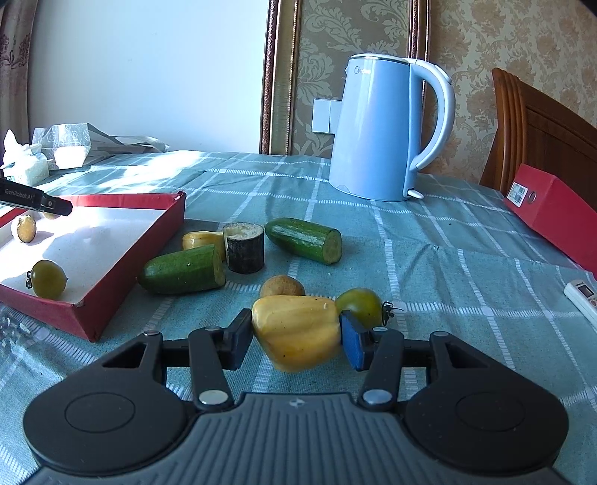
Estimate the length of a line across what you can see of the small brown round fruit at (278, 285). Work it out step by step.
Actual span ≈ 2.9 cm
Opposite edges: (261, 287), (302, 284)
Span in the image = √((302 − 261)² + (287 − 284)²) = 41 px
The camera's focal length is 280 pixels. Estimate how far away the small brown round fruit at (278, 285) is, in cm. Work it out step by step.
Distance from the camera = focal length × actual span ÷ span in the image = 280 × 2.9 ÷ 41 = 19.8 cm
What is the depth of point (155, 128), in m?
0.766
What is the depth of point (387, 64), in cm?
32.9
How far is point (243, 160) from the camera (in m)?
0.582
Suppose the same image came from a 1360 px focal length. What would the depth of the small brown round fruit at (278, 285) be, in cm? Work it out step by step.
Distance from the camera = focal length × actual span ÷ span in the image = 1360 × 2.9 ÷ 41 = 96.2 cm
